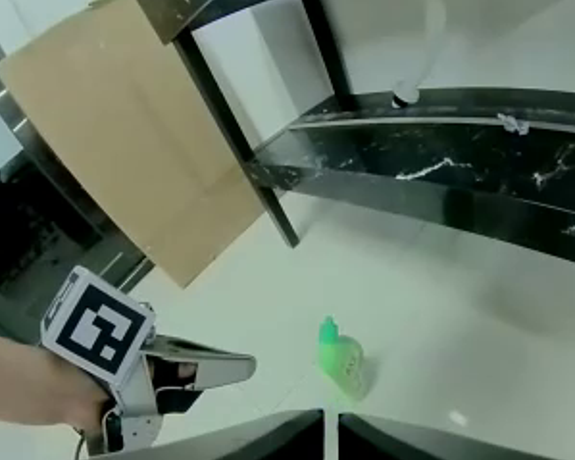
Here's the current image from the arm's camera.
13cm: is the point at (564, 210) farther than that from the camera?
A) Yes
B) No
A
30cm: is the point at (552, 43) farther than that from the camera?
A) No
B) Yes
B
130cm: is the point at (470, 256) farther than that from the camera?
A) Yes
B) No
B
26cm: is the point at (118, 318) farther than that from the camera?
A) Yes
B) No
B
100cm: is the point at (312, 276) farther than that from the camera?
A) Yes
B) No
B
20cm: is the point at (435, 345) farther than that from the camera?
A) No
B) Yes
B
